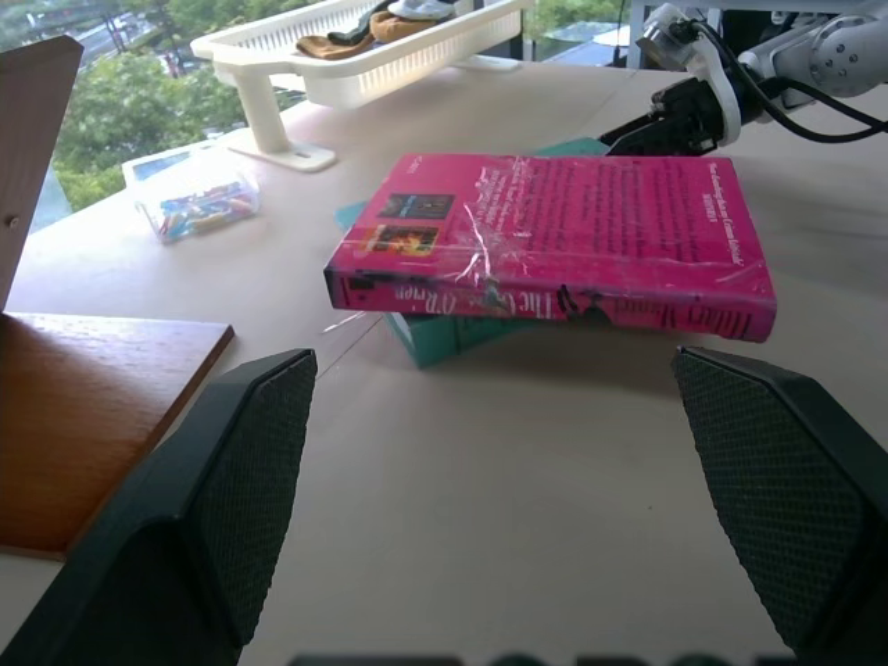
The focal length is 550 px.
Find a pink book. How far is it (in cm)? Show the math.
Position in the image: (643, 242)
Opposite edges: (358, 219), (761, 251)
Size in pixels = √((761 - 358)² + (251 - 219)²) = 404 px
Actual size ≈ 21.7 cm
Distance from the camera = focal length × actual size / size in pixels = 550 × 21.7 / 404 = 29.5 cm
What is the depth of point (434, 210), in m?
0.327
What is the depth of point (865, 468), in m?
0.061
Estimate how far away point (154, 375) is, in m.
0.311
